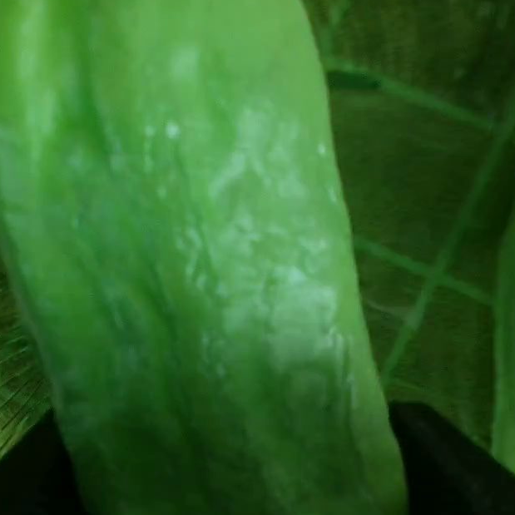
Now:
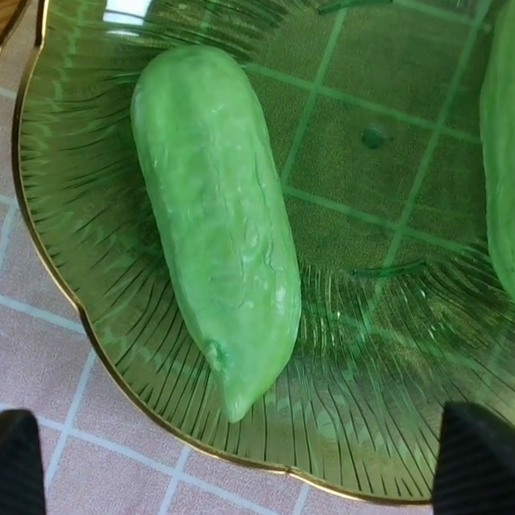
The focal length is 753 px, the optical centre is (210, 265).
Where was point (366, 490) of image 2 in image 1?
out of view
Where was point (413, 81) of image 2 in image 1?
[404, 206]
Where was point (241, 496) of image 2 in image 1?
out of view
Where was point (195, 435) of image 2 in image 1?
out of view
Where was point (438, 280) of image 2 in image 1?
hidden
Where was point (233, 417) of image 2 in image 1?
out of view
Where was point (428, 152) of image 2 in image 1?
[414, 309]
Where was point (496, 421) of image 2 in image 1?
on the gripper
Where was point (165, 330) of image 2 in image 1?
hidden
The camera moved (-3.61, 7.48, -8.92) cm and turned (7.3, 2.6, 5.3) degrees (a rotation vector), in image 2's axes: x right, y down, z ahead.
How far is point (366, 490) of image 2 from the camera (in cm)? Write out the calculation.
In image 1: out of view, so can't triangulate
Estimated depth ≈ 25.6 cm
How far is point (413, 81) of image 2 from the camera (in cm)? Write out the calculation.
In image 1: (404, 206)
Lens distortion: small
With the camera's turn undone = (404, 206) rotated by (-7.3, -2.6, -5.3) degrees = (366, 286)
Shift in y = 286 − 81 = 205 px
Pixels from centre = 286 − 265 = 21 px
Depth = (focal length × move down − pixels from centre × move ahead) ÷ shift = (753 × 7.48 − 21 × (-8.92)) ÷ 205 = (5632.44 − (-187.32)) ÷ 205 = 5819.76 ÷ 205 = 28.4 cm
